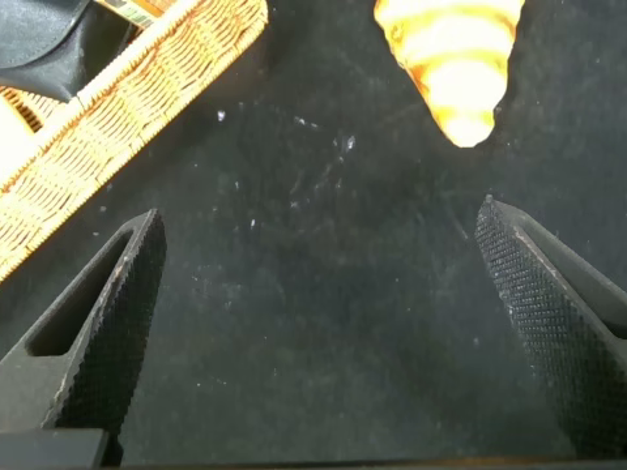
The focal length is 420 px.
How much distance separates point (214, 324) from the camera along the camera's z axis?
10.01 inches

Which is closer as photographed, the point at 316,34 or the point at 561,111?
the point at 561,111

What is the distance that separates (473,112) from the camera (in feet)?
0.81

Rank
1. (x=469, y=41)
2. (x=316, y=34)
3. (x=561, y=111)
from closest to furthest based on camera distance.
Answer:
(x=469, y=41), (x=561, y=111), (x=316, y=34)

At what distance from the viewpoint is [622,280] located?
24.0 cm

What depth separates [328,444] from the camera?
234 mm

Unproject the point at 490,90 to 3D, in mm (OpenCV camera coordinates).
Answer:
(100, -82, 244)

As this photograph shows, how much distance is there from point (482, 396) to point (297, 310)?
0.364 ft

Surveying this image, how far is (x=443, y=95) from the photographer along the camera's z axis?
0.25 metres

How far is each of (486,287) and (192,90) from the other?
225 millimetres

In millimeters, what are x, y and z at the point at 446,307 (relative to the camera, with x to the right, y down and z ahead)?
(75, 41, 245)

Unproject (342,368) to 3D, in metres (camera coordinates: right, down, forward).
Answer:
(0.016, 0.076, 0.242)

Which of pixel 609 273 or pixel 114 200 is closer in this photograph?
pixel 609 273

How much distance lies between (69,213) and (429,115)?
9.72 inches

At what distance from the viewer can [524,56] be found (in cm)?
27.5

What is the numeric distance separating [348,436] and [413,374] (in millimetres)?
50

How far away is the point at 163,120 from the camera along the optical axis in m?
0.28

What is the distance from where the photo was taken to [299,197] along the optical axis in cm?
26.7

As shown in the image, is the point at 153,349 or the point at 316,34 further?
the point at 316,34

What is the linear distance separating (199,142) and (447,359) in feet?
0.67

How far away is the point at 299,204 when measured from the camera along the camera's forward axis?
10.48 inches

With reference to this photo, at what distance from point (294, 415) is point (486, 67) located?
0.734ft

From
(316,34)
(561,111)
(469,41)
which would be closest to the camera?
(469,41)
